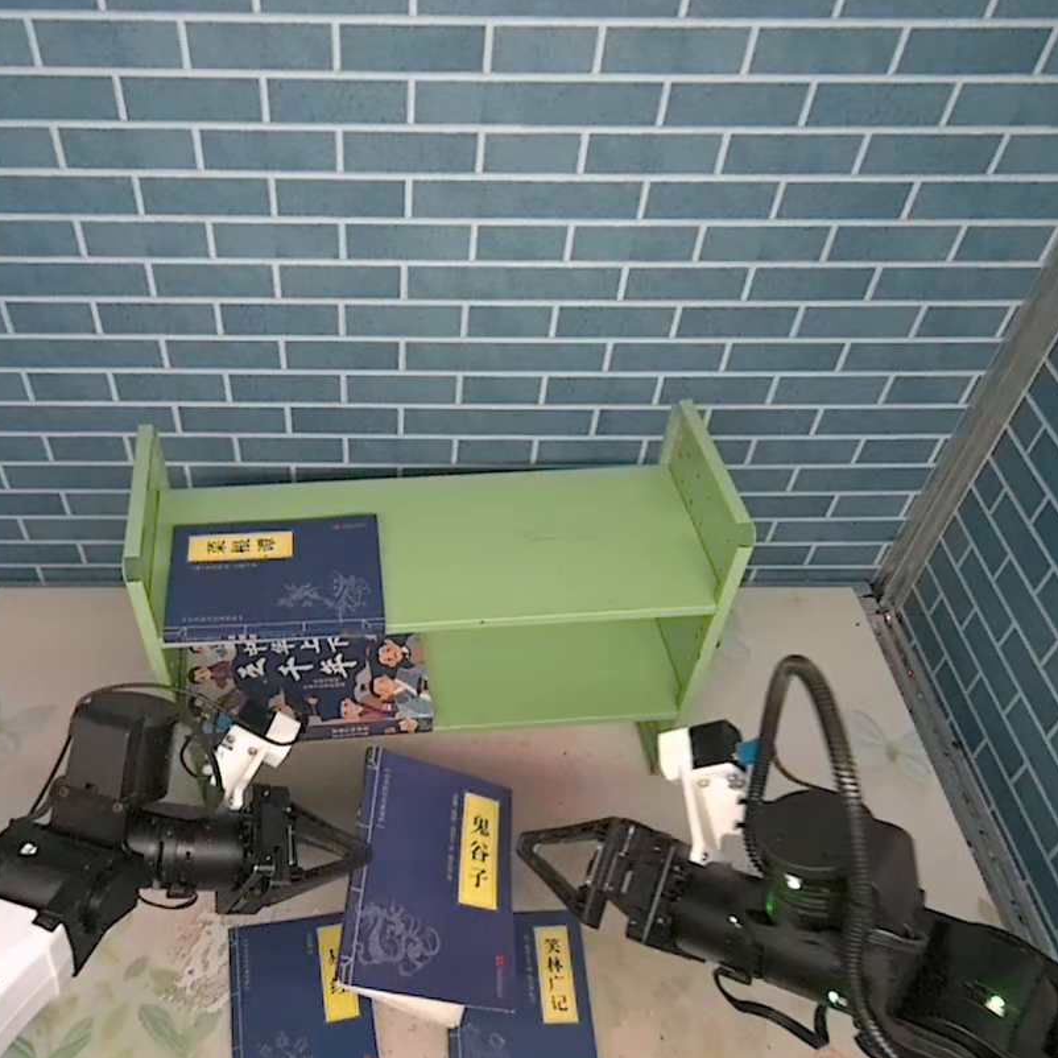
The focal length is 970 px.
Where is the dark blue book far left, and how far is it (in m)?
(255, 949), 0.928 m
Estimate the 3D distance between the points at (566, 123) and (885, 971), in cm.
74.1
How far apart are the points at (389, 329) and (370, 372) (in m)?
0.06
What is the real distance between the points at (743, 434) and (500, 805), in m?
0.59
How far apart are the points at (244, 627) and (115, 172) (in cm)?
44.7
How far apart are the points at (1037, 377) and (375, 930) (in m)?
0.90
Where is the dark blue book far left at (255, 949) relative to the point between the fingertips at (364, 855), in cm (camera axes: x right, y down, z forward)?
-11.1, 12.9, 21.1
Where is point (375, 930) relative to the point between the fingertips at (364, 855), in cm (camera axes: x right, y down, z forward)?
0.8, 5.0, -2.2
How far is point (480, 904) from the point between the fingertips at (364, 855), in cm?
9.9
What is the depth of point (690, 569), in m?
0.89
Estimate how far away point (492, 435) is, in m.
1.12
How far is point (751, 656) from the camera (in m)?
1.19
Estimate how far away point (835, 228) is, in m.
0.94
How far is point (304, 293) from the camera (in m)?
0.97
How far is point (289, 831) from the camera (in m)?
0.68
